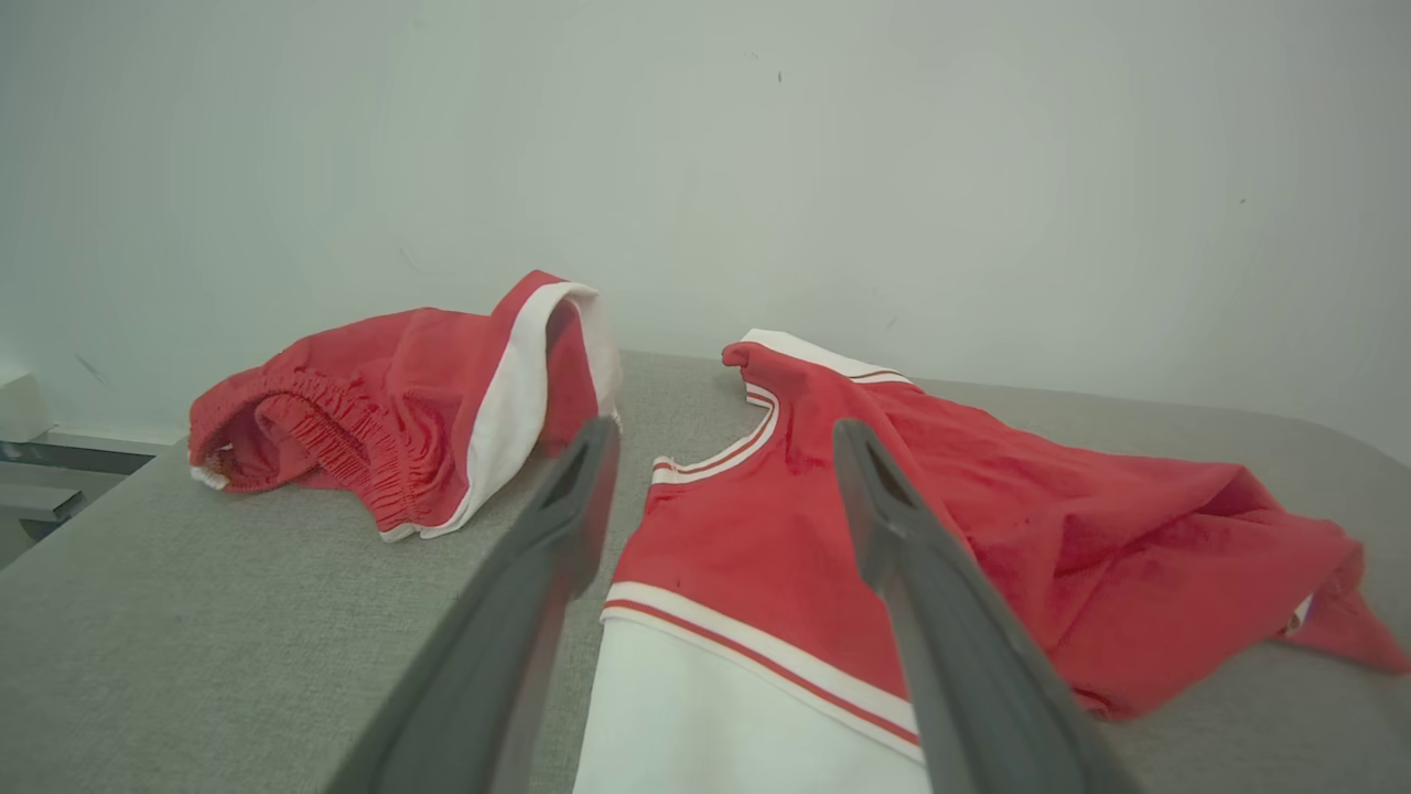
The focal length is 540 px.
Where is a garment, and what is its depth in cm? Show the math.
Location: (404, 406)
Edge pixels: (206, 482), (619, 365)
Span in the image = sqrt((619 - 206)^2 + (482 - 365)^2) = 429 px
Actual span ≈ 21.5 cm
Distance from the camera = focal length * actual span / span in the image = 540 * 21.5 / 429 = 27.1 cm
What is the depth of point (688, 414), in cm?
37.5
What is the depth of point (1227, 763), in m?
0.20
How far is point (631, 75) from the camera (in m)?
0.54
